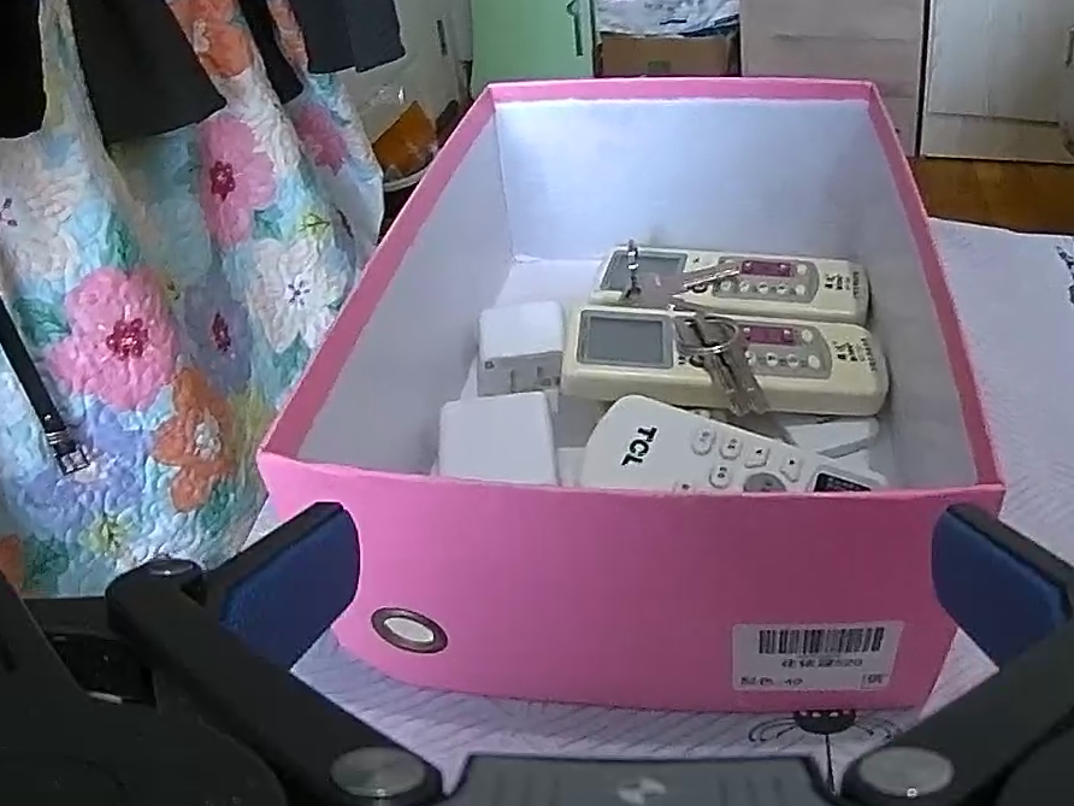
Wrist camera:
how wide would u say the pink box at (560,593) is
8.2 in
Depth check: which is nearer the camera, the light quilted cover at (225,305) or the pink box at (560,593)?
the pink box
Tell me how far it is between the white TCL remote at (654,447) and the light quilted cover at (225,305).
35.7 in
